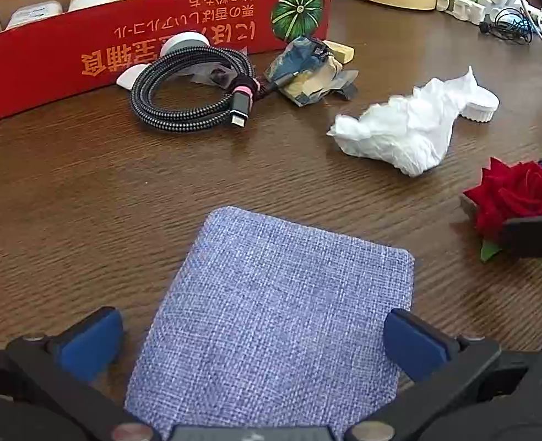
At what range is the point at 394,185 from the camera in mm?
226

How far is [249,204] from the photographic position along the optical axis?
209 mm

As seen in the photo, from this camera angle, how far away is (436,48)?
413 mm

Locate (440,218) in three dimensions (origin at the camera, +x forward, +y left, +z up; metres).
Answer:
(0.208, -0.091, 0.001)

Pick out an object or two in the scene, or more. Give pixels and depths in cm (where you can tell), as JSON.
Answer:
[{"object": "white tissue", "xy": [410, 124], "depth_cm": 22.3}, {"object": "coiled cable", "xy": [195, 91]}, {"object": "red cardboard box", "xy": [124, 64], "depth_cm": 29.6}, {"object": "blue-grey cloth", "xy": [283, 317], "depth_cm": 15.4}, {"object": "crumpled blue wrapper", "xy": [311, 69], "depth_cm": 28.0}, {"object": "red rose", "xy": [518, 196], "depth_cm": 17.8}]

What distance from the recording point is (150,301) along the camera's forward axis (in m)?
0.164

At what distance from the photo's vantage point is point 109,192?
8.31 inches

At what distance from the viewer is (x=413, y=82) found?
0.333 meters

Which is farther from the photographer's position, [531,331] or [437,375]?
[531,331]

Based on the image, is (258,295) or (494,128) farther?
(494,128)

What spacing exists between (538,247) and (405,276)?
64 mm

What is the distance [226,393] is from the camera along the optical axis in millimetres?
129

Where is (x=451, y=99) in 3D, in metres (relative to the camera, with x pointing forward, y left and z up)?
(0.226, -0.110, 0.073)

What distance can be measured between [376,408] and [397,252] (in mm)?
77

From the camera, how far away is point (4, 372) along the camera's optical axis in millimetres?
76

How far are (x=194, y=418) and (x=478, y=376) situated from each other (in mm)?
88

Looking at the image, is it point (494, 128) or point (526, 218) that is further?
point (494, 128)
